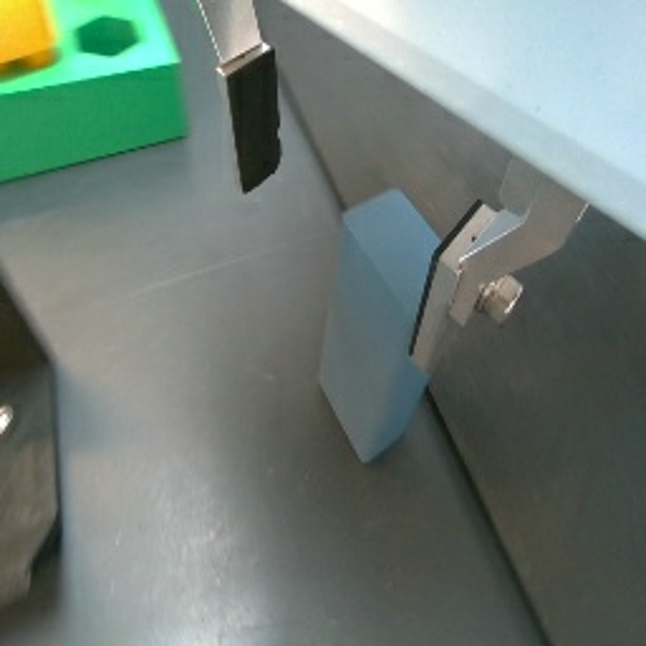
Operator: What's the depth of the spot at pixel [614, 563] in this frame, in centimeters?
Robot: Approximately 17.3 centimeters.
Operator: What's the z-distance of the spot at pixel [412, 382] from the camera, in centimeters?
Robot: It's about 18.0 centimeters away.
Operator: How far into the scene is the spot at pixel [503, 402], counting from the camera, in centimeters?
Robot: I'd estimate 21.1 centimeters.
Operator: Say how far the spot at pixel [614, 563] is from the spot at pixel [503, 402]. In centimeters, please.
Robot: Best guess: 6.9 centimeters.
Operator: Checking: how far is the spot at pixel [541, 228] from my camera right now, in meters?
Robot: Depth: 0.089 meters.
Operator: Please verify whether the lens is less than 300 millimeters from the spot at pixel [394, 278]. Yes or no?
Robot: Yes
